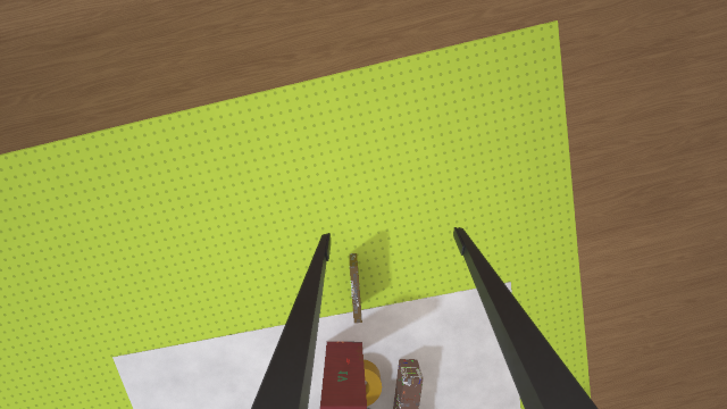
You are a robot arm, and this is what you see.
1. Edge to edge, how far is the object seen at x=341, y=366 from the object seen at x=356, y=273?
~5.7 centimeters
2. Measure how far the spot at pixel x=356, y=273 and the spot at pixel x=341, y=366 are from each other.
~12.7 centimeters
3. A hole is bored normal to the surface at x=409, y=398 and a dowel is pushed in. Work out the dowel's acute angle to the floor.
~90 degrees
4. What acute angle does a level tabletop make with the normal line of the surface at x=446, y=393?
~90 degrees
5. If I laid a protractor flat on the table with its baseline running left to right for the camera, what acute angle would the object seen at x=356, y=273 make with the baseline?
~86 degrees
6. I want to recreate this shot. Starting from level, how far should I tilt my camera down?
~78 degrees
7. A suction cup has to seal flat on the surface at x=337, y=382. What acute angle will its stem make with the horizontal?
~0 degrees
